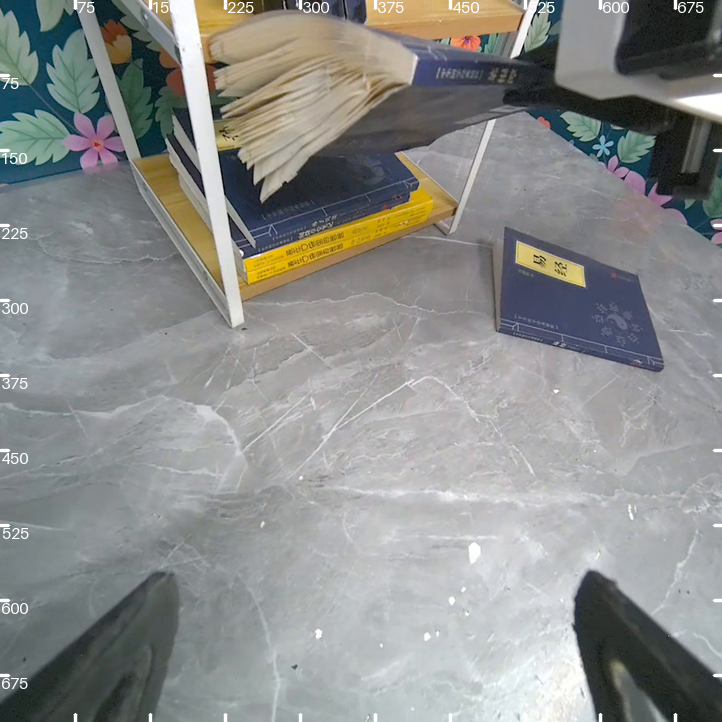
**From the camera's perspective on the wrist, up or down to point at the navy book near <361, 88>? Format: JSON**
{"answer": "up"}

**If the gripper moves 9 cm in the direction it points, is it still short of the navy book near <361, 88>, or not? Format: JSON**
{"answer": true}

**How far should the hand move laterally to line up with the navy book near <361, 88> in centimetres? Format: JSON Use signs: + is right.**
{"right_cm": -0.4}

